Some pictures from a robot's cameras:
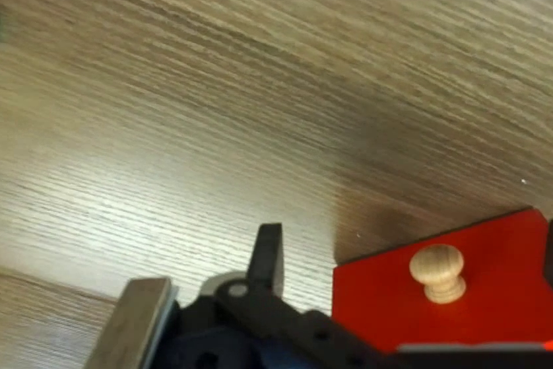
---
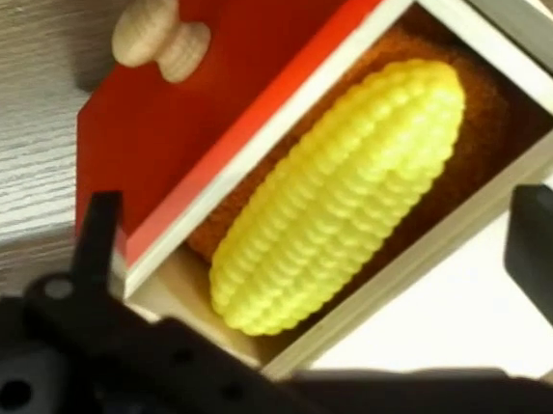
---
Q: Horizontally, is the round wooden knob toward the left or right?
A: Left
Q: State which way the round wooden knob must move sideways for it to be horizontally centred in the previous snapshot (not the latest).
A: Left
